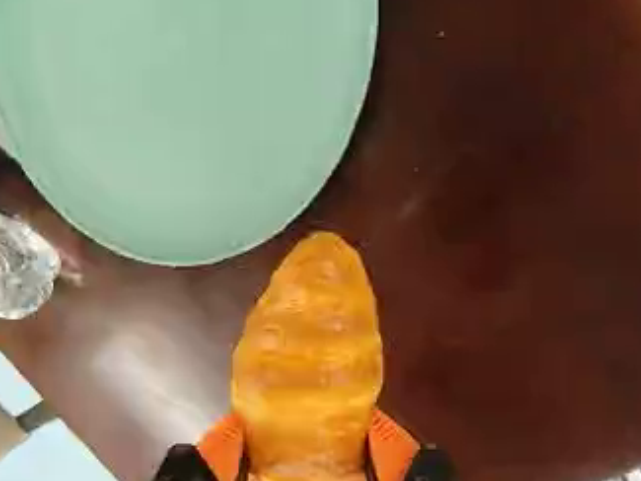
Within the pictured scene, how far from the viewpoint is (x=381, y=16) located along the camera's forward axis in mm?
276

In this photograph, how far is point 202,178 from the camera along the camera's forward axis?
31.0cm

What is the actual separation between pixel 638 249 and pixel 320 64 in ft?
0.634

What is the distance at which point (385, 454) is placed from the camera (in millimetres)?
151

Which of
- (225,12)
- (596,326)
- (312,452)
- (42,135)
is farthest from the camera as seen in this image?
(42,135)

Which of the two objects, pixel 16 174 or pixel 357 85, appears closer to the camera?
pixel 357 85

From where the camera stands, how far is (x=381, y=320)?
29.6 centimetres

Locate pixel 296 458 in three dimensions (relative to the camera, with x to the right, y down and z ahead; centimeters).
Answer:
(-0.8, 7.7, 15.8)

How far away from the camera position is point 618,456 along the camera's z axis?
26.5 centimetres

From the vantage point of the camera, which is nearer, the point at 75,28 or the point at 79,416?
the point at 75,28

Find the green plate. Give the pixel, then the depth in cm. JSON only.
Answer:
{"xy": [180, 42], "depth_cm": 30.1}

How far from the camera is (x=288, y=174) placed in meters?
0.291

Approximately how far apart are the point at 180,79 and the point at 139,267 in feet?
0.418

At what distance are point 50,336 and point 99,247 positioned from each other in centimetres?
9.6

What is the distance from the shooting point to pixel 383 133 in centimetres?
28.3

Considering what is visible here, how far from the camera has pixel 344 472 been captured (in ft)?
0.524

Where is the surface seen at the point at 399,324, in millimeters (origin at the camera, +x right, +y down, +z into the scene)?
(49, 53, 294)

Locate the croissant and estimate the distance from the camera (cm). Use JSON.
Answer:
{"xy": [308, 359], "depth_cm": 15.7}

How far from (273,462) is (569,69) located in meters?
0.232
